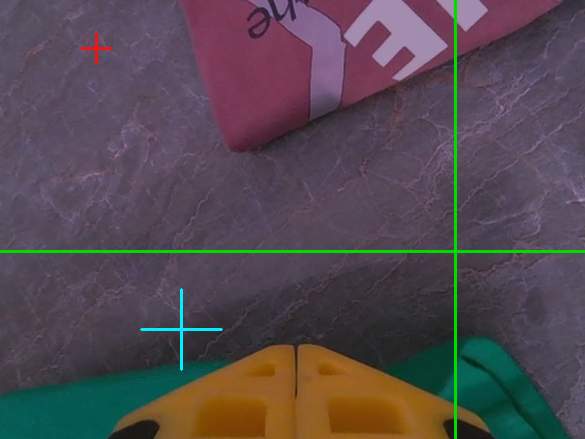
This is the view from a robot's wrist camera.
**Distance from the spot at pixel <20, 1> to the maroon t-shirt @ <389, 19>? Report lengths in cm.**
roughly 23.4 cm

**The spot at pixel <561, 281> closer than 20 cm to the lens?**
yes

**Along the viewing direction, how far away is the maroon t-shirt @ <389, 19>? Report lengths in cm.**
roughly 16.3 cm

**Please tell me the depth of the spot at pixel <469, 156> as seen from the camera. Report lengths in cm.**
roughly 18.2 cm

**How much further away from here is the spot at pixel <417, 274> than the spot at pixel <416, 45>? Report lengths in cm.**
roughly 2.7 cm

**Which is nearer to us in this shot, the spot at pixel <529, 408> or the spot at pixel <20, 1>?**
the spot at pixel <529, 408>

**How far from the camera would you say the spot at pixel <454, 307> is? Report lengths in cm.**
roughly 18.6 cm

